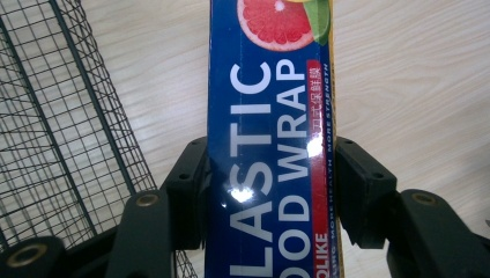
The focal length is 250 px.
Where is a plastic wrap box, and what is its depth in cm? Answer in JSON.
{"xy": [268, 116], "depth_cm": 8.9}
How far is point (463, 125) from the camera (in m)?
0.33
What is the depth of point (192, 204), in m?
0.07
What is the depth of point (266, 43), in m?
0.09
